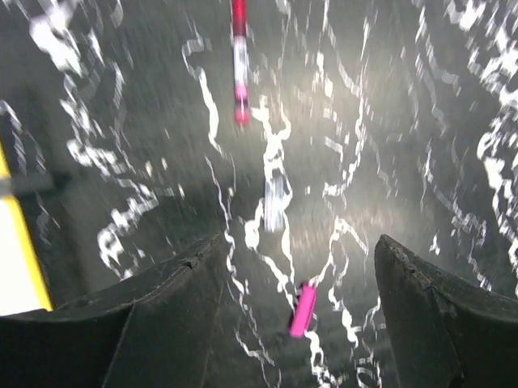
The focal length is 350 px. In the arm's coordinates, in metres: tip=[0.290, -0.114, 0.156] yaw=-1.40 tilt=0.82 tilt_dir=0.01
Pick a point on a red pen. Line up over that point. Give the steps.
Red pen: at (240, 82)
Going straight down, the gripper lands at: (271, 208)
Gap right in the image ~ -0.024 m
Gap up in the image ~ 0.095 m
Image right, in the arm's axes = (cos(yaw), sin(yaw)) = (cos(-1.40), sin(-1.40)) = (0.170, -0.985)
Image up, in the arm's axes = (-sin(yaw), cos(yaw)) = (0.985, 0.170)
Move = gap right * image right + gap up * image up = -0.024 * (0.170, -0.985) + 0.095 * (0.985, 0.170) = (0.089, 0.040) m
Goal = tip + move = (0.290, -0.114) + (0.089, 0.040) = (0.379, -0.074) m
Length of the move = sqrt(0.089**2 + 0.040**2) = 0.098 m
Lined up to begin with (within 0.02 m)? 0.098 >= 0.02, so no
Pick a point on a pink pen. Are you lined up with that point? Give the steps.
Pink pen: at (307, 299)
Going straight down, the gripper lands at: (271, 208)
Gap right in the image ~ 0.029 m
Gap up in the image ~ -0.076 m
Image right, in the arm's axes = (cos(yaw), sin(yaw)) = (cos(-1.40), sin(-1.40)) = (0.170, -0.985)
Image up, in the arm's axes = (-sin(yaw), cos(yaw)) = (0.985, 0.170)
Move = gap right * image right + gap up * image up = 0.029 * (0.170, -0.985) + (-0.076) * (0.985, 0.170) = (-0.070, -0.041) m
Goal = tip + move = (0.290, -0.114) + (-0.070, -0.041) = (0.220, -0.155) m
Length of the move = sqrt((-0.070)**2 + (-0.041)**2) = 0.081 m
Lined up (within 0.02 m)? 0.081 >= 0.02, so no
